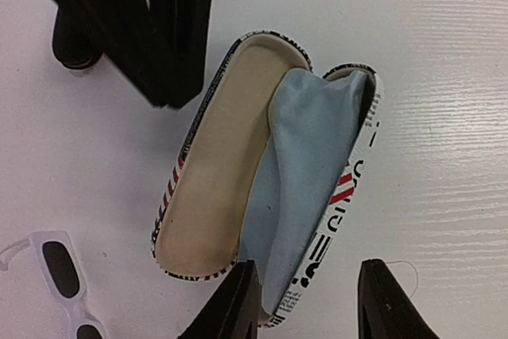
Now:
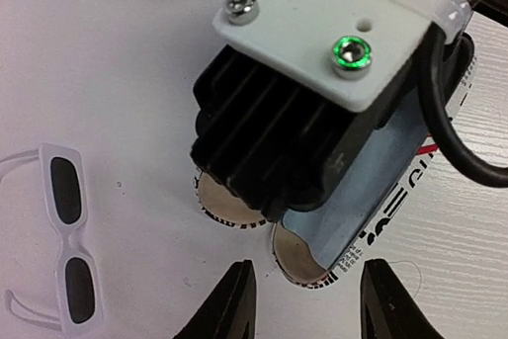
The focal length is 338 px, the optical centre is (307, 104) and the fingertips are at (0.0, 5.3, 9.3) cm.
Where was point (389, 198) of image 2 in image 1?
[312, 246]
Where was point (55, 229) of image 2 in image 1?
[60, 304]
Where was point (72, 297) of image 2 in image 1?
out of view
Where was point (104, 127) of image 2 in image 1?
[80, 205]
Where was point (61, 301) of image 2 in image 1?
out of view
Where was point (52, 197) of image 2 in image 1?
[50, 277]
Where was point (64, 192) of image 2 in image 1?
[60, 270]
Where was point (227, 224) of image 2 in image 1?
[192, 279]
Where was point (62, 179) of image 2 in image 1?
[56, 259]
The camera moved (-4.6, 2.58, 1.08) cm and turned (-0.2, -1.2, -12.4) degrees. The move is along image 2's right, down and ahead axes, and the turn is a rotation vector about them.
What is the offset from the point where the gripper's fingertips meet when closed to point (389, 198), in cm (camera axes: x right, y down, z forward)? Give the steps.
In image 1: (312, 246)
Lens distortion: small
Without the rotation = (312, 246) rotated by (0.2, 1.2, 12.4) degrees = (289, 243)
Parallax in x = 289 - 389 = -100 px
Pixels from centre = 289 - 307 = -18 px
Depth = (focal length * move right - pixels from centre * move ahead) / parallax = (338 * (-4.6) - (-18) * 1.08) / (-100) = (-1554.8 - (-19.44)) / (-100) = -1535.36 / (-100) = 15.4 cm
Right of the camera: about 3.9 cm
Down from the camera: about 4.4 cm
From the fingertips = (right, down, depth) - fingertips = (3.9, 4.4, 15.4) - (0.0, 5.3, 9.3) = (3.9, -0.9, 6.1) cm
If I closed now, would that point be between the fingertips? no
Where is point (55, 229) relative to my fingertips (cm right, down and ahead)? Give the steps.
In image 1: (60, 304)
Lens distortion: too large to triangulate
Depth by eye: about 17.9 cm
Right of the camera: about -17.6 cm
Down from the camera: about 8.7 cm
From the fingertips = (right, down, depth) - fingertips = (-17.6, 8.7, 17.9) - (0.0, 5.3, 9.3) = (-17.6, 3.4, 8.6) cm
If I closed now, would that point be between the fingertips? no
